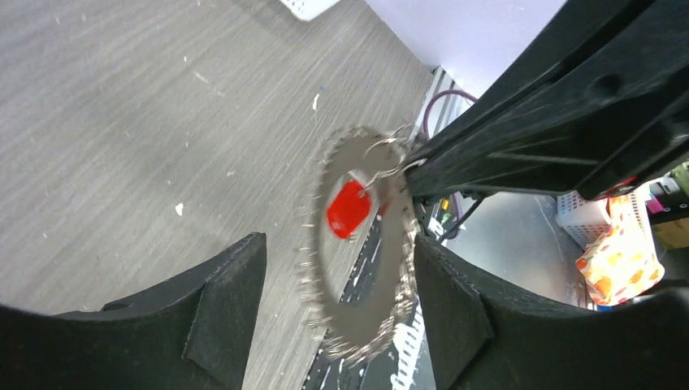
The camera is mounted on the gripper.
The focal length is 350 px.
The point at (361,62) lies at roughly 56 cm from the camera.
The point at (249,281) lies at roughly 12 cm from the camera.
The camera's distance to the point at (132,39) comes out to 35 cm.
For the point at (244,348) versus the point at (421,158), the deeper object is the point at (421,158).
